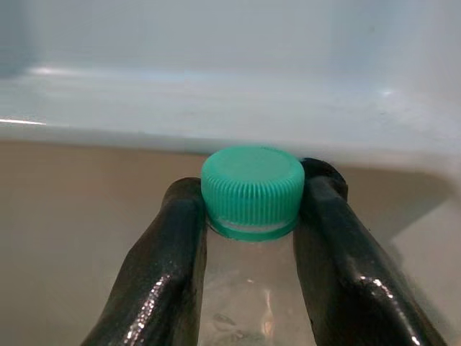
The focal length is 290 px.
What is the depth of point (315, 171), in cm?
8.8
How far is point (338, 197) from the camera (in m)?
0.079
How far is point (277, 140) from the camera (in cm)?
9.7
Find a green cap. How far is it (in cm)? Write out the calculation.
Location: (252, 184)
Opposite edges: (202, 193), (302, 193)
Size in pixels = 302 - 202 = 100 px
True size ~ 2.7 cm
Distance from the camera = focal length * true size / size in pixels = 290 * 2.7 / 100 = 7.8 cm
